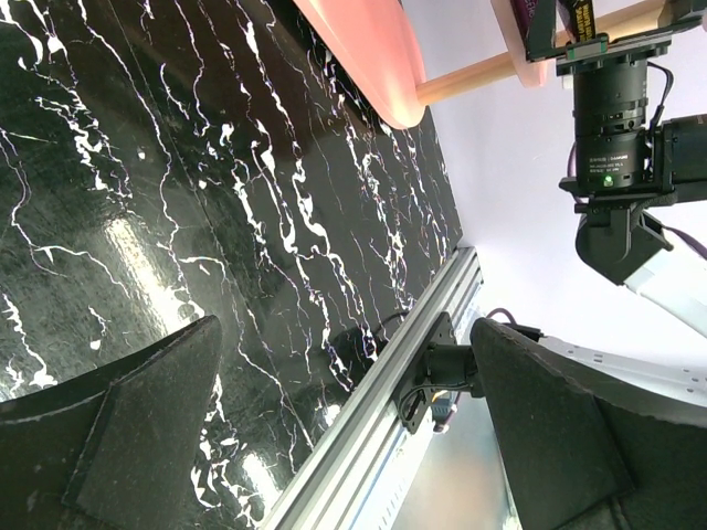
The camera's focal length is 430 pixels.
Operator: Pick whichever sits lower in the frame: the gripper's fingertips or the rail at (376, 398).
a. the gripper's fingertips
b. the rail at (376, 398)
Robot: b
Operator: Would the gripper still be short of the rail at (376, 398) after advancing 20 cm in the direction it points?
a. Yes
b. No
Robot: b
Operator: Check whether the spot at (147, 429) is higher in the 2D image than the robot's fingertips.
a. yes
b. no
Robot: b
